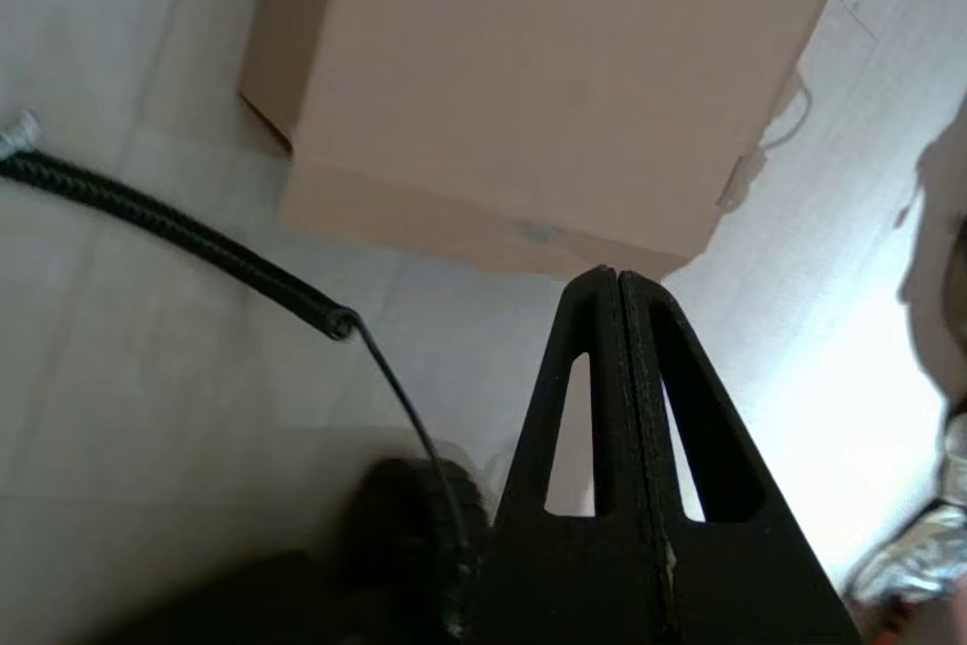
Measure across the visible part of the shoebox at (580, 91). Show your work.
Actual span ~ 36.9 cm
Edge pixels: (240, 91), (785, 91)
Span in the image = 785 - 240 = 545 px
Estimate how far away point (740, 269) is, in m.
0.841
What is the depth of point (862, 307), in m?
1.026
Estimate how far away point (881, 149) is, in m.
0.887
